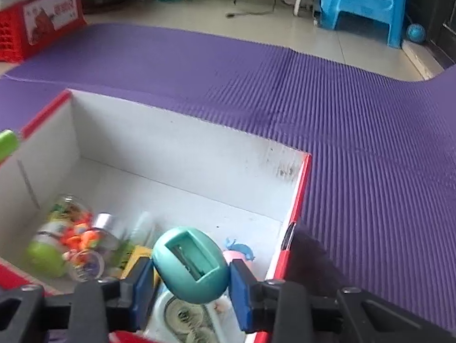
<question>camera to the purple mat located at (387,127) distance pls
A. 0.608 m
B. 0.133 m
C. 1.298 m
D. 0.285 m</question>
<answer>A.</answer>
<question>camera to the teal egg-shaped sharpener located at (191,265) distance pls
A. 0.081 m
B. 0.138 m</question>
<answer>B.</answer>
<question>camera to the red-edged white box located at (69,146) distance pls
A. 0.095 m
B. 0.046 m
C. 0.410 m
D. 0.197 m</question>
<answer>C.</answer>
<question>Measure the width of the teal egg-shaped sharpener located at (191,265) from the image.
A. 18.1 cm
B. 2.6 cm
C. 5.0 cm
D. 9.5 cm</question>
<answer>B.</answer>
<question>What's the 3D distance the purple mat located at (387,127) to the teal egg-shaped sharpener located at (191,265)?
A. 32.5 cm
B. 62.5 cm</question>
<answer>B.</answer>
